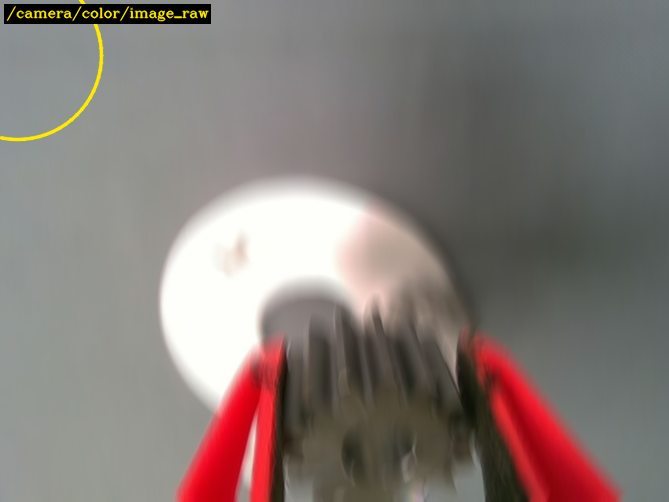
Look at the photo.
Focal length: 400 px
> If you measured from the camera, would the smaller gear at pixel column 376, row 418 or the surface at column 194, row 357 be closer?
smaller gear at pixel column 376, row 418
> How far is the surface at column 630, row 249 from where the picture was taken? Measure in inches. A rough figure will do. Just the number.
7
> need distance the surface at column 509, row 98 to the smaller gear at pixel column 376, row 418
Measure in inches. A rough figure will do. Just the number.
5
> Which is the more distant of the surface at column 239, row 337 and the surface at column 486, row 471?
surface at column 239, row 337
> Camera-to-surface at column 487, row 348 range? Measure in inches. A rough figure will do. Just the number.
3
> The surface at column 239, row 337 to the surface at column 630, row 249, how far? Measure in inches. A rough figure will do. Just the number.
7
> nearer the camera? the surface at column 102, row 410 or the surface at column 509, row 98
surface at column 509, row 98
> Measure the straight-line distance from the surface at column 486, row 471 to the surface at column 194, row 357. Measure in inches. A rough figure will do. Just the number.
6
